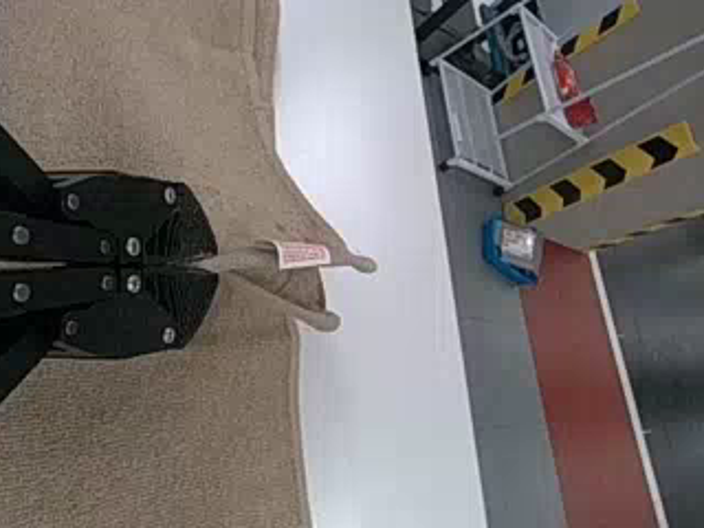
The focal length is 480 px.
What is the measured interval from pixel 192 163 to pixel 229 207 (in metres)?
0.035

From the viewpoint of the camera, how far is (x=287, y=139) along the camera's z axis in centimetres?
37.6

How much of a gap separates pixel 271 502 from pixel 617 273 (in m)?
3.127

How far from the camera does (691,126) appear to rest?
1.629 m

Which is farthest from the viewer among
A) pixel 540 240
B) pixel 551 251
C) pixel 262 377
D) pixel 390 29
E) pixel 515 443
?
pixel 551 251

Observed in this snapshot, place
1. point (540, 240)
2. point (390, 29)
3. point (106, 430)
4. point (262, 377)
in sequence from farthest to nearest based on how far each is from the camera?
1. point (540, 240)
2. point (390, 29)
3. point (262, 377)
4. point (106, 430)

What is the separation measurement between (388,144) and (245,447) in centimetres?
30.1

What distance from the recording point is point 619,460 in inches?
84.41

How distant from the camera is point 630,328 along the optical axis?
275.0cm

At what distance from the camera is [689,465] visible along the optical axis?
2.661 m

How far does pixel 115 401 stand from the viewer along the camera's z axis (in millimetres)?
239

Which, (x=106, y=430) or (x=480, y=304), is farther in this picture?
(x=480, y=304)

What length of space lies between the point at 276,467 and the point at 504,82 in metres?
2.407

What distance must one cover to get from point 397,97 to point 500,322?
1.579 meters

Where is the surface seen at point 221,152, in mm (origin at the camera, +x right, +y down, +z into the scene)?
(-87, -74, 322)

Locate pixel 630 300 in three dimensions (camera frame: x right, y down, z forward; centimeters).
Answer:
(174.9, 22.8, 289.8)

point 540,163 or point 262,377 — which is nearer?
point 262,377

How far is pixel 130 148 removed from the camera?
0.925ft

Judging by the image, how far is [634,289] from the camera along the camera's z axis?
299.1 cm

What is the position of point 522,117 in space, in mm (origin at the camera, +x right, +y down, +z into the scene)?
(800, -686, 2188)

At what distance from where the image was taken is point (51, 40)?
0.273 meters

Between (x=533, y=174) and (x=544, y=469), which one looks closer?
(x=544, y=469)

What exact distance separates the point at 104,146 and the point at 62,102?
30 mm
